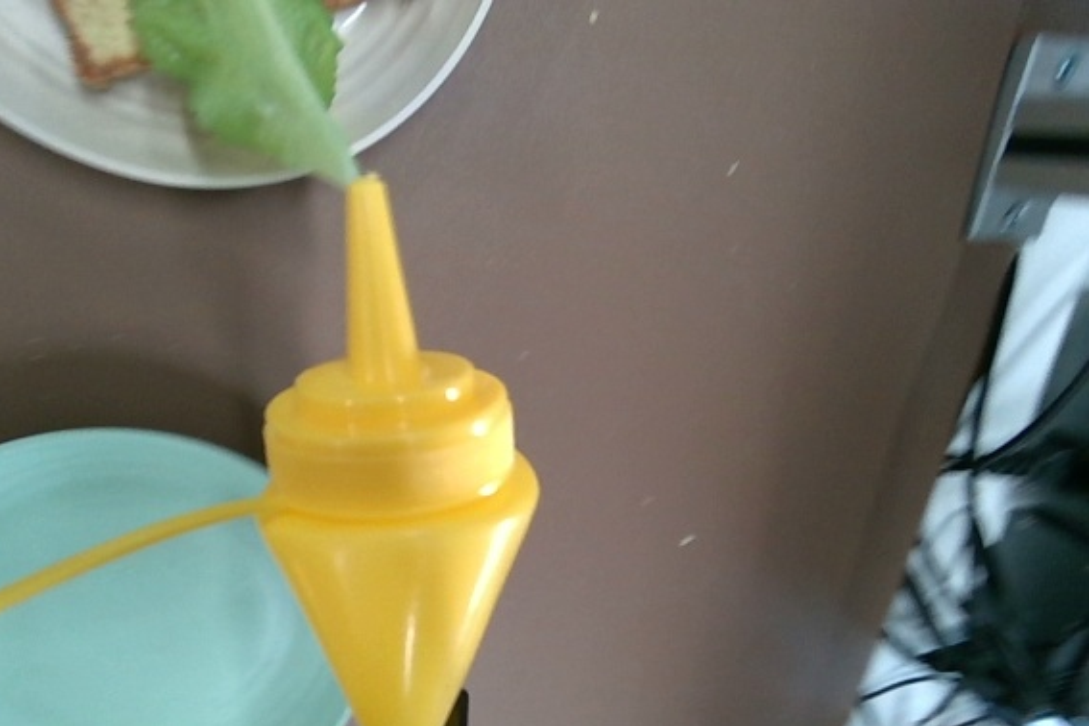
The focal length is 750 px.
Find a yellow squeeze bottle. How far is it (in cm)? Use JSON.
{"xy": [404, 490], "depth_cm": 10.2}
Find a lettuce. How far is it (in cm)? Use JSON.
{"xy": [254, 62], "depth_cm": 20.2}
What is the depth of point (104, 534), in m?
0.297
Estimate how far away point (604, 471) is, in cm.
35.6
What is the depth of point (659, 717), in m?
0.439
